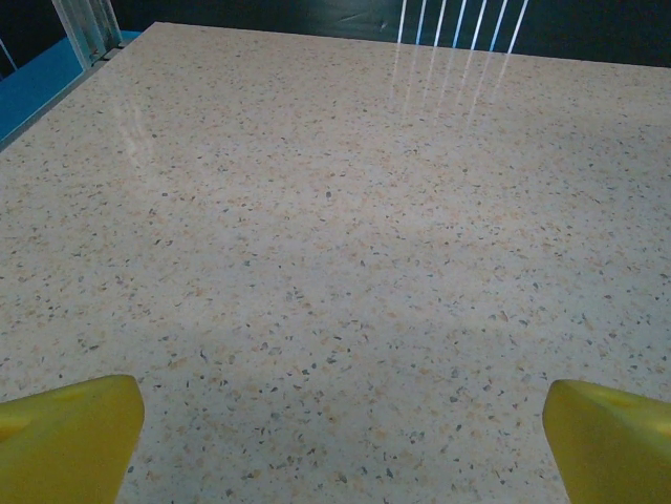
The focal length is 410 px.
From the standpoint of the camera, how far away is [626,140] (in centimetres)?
30.6

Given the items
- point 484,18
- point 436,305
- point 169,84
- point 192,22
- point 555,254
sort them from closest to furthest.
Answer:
point 436,305 → point 555,254 → point 169,84 → point 484,18 → point 192,22

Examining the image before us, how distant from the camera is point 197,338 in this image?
18.3cm

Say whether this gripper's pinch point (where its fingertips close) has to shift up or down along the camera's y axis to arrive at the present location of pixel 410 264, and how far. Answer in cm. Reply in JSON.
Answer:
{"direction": "up", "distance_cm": 2.8}

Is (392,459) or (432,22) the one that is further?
(432,22)

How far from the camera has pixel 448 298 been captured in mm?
203

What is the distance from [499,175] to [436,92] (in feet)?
0.375

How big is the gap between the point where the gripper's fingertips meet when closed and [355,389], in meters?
0.081

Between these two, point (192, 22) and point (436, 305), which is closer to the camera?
point (436, 305)

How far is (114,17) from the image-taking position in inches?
16.86

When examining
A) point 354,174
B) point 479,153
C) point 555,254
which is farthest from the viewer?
point 479,153

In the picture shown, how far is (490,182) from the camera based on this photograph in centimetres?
26.6

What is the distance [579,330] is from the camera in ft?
0.632

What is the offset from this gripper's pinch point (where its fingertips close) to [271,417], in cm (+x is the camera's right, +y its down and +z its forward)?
(-2.7, 3.1, 6.8)

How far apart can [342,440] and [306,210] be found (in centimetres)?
13.0

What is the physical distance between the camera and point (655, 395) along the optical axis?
172mm

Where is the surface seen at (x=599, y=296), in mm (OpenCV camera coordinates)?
(135, 23, 206)

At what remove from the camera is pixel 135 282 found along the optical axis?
0.662 feet

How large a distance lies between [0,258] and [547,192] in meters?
0.317

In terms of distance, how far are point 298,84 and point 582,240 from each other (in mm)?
248

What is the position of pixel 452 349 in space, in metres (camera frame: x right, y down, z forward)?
(0.053, 0.044, 0.184)

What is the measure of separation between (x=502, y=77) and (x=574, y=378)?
0.291m

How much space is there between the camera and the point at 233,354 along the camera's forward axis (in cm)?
17.9

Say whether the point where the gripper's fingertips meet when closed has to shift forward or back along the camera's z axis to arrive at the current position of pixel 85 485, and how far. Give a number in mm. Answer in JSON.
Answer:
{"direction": "back", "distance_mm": 18}

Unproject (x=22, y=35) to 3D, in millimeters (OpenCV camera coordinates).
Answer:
(-282, -195, 365)

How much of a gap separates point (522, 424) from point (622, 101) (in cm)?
32.1
